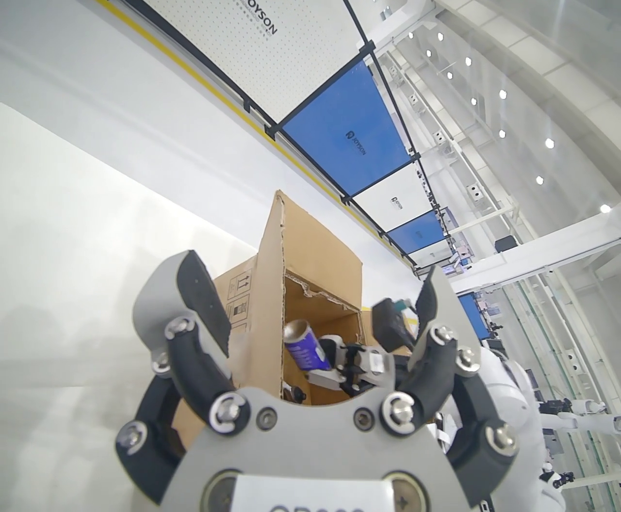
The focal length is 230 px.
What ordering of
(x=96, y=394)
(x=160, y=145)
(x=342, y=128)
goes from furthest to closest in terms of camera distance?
(x=342, y=128), (x=160, y=145), (x=96, y=394)

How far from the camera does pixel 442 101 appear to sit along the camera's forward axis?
25.965 ft

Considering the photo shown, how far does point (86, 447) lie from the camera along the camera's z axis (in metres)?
0.221

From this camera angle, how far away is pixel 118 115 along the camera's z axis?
101.9 cm

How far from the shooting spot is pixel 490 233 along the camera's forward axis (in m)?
6.988

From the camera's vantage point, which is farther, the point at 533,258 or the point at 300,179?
the point at 533,258

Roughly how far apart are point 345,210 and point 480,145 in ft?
24.206

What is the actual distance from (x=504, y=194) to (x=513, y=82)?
3626mm

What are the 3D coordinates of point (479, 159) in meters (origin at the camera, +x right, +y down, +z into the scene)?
(5.490, -3.279, 7.606)

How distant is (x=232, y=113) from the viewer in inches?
72.81

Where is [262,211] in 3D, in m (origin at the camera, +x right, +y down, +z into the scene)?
(-0.396, -0.330, 1.709)

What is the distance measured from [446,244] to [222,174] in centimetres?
524.0

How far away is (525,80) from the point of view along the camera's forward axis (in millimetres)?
6361

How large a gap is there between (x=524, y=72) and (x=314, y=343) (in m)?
10.329

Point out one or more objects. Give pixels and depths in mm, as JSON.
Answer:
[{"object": "box", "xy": [310, 271], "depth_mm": 409}, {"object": "can", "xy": [302, 347], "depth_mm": 318}]

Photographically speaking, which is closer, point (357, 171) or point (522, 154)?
point (357, 171)

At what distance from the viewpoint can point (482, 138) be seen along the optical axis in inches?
298.98

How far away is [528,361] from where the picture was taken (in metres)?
7.010
